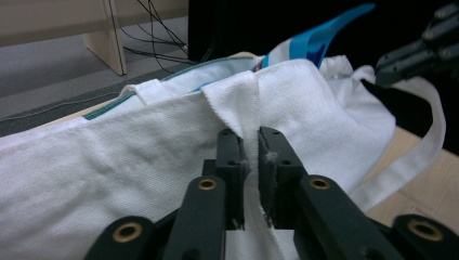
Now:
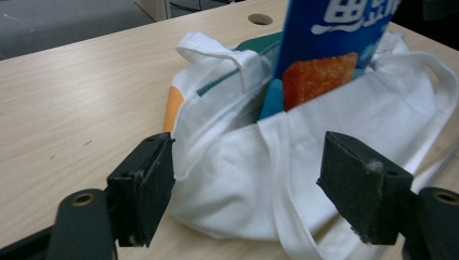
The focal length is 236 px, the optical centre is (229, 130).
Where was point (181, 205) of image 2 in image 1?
out of view
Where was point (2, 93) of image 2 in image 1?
out of view
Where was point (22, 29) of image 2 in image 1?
out of view
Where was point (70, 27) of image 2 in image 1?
[13, 77]
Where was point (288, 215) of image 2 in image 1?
out of view
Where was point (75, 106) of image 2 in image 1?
out of view
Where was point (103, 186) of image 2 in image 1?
out of view
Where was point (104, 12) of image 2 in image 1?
[53, 59]
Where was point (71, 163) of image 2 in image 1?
out of view
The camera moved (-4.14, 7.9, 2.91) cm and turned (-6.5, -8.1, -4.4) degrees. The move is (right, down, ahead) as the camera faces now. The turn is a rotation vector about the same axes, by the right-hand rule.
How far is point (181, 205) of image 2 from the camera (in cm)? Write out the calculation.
In image 1: out of view, so can't triangulate
Depth by eye ≈ 16.9 cm
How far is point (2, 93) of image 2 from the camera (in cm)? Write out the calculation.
In image 1: out of view, so can't triangulate
Depth by eye ≈ 27.9 cm
